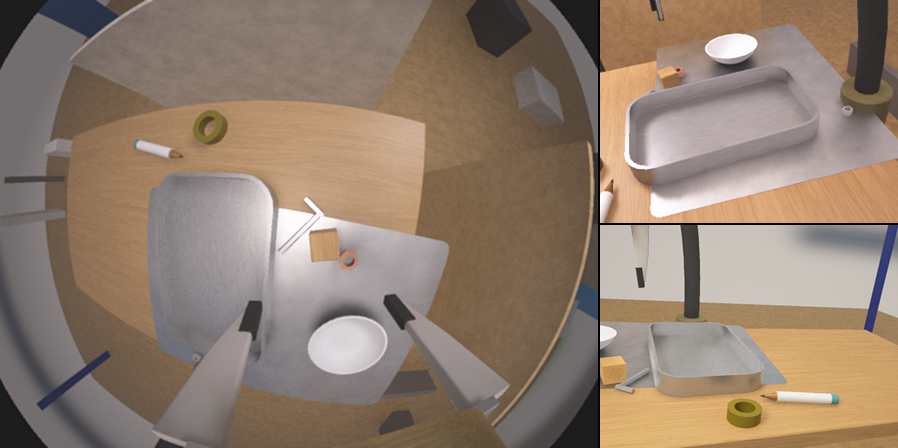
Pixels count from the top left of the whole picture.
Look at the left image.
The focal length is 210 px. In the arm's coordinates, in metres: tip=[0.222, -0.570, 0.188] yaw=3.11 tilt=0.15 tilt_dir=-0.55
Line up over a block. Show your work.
Block: pixel (324, 244)
Spot straight below the gripper: (324, 258)
Offset right in the picture: about -0.001 m
Offset up in the picture: about 0.017 m
Picture right, in the arm's axes = (cos(yaw), sin(yaw)) = (cos(3.11), sin(3.11)) = (-1.000, 0.032)
Picture up, in the arm's axes = (-sin(yaw), cos(yaw)) = (-0.032, -1.000)
Move = offset right * picture right + offset up * picture up = -0.001 * (-1.000, 0.032) + 0.017 * (-0.032, -1.000) = (0.000, -0.017) m
Goal = tip + move = (0.222, -0.570) + (0.000, -0.017) = (0.222, -0.587) m
Length of the move = sqrt(0.000^2 + (-0.017)^2) = 0.017 m
Already lined up (within 0.02 m)? 0.017 < 0.02, so yes
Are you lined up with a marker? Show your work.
Marker: pixel (156, 149)
Spot straight below the gripper: (324, 258)
Offset right in the picture: about -0.276 m
Offset up in the picture: about 0.165 m
Picture right, in the arm's axes = (cos(yaw), sin(yaw)) = (cos(3.11), sin(3.11)) = (-1.000, 0.032)
Picture up, in the arm's axes = (-sin(yaw), cos(yaw)) = (-0.032, -1.000)
Move = offset right * picture right + offset up * picture up = -0.276 * (-1.000, 0.032) + 0.165 * (-0.032, -1.000) = (0.271, -0.174) m
Goal = tip + move = (0.222, -0.570) + (0.271, -0.174) = (0.493, -0.744) m
Length of the move = sqrt(0.271^2 + (-0.174)^2) = 0.322 m
Lined up (within 0.02 m)? 0.322 >= 0.02, so no
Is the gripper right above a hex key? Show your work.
Hex key: pixel (305, 226)
Spot straight below the gripper: (324, 258)
Offset right in the picture: about -0.025 m
Offset up in the picture: about 0.036 m
Picture right, in the arm's axes = (cos(yaw), sin(yaw)) = (cos(3.11), sin(3.11)) = (-1.000, 0.032)
Picture up, in the arm's axes = (-sin(yaw), cos(yaw)) = (-0.032, -1.000)
Move = offset right * picture right + offset up * picture up = -0.025 * (-1.000, 0.032) + 0.036 * (-0.032, -1.000) = (0.024, -0.037) m
Goal = tip + move = (0.222, -0.570) + (0.024, -0.037) = (0.246, -0.607) m
Length of the move = sqrt(0.024^2 + (-0.037)^2) = 0.044 m
Lined up (within 0.02 m)? 0.044 >= 0.02, so no
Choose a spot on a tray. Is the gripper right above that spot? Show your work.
Tray: pixel (215, 254)
Spot straight below the gripper: (324, 258)
Offset right in the picture: about -0.167 m
Offset up in the picture: about -0.012 m
Picture right, in the arm's axes = (cos(yaw), sin(yaw)) = (cos(3.11), sin(3.11)) = (-1.000, 0.032)
Picture up, in the arm's axes = (-sin(yaw), cos(yaw)) = (-0.032, -1.000)
Move = offset right * picture right + offset up * picture up = -0.167 * (-1.000, 0.032) + (-0.012) * (-0.032, -1.000) = (0.167, 0.007) m
Goal = tip + move = (0.222, -0.570) + (0.167, 0.007) = (0.389, -0.563) m
Length of the move = sqrt(0.167^2 + 0.007^2) = 0.167 m
Lined up (within 0.02 m)? 0.167 >= 0.02, so no
